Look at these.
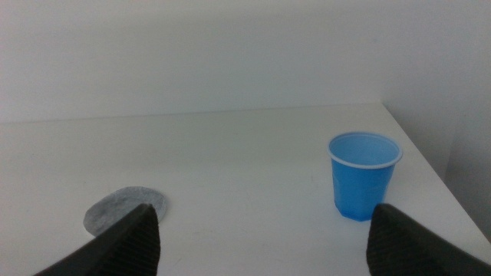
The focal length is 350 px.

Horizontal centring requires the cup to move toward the left.
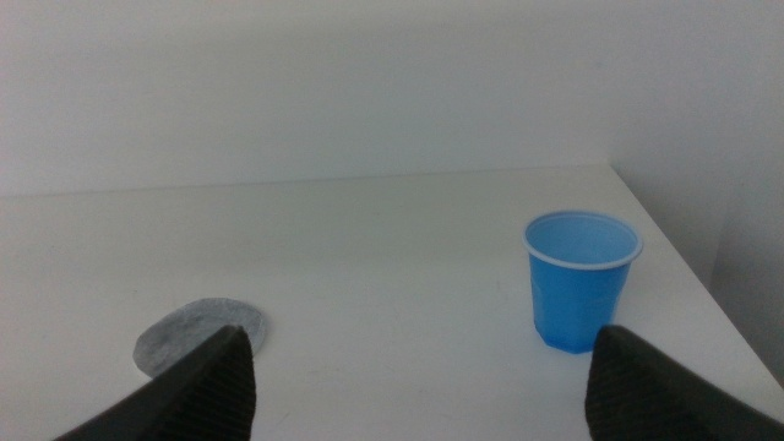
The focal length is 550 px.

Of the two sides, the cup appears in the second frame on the right.
